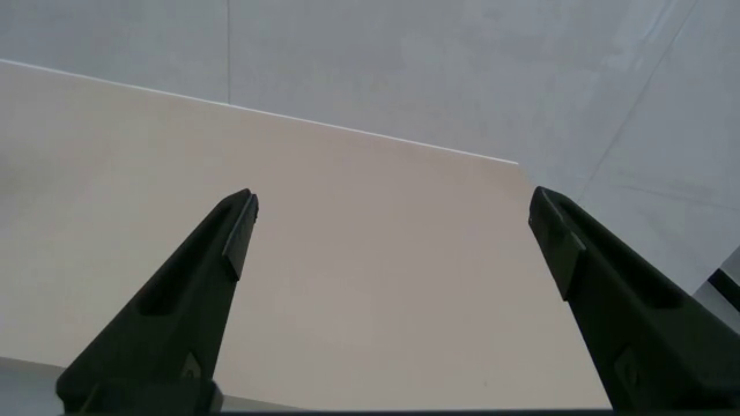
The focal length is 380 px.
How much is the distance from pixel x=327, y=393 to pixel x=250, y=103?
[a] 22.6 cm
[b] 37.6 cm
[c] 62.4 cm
[c] 62.4 cm

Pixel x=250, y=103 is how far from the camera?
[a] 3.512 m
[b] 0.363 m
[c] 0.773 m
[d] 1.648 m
[c] 0.773 m

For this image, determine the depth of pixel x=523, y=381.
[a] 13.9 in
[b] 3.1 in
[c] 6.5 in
[a] 13.9 in

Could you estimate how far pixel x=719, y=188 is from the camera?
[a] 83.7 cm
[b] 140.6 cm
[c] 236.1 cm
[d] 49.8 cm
[a] 83.7 cm

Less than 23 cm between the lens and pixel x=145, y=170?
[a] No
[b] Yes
[a] No

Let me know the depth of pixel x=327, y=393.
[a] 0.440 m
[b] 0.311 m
[b] 0.311 m

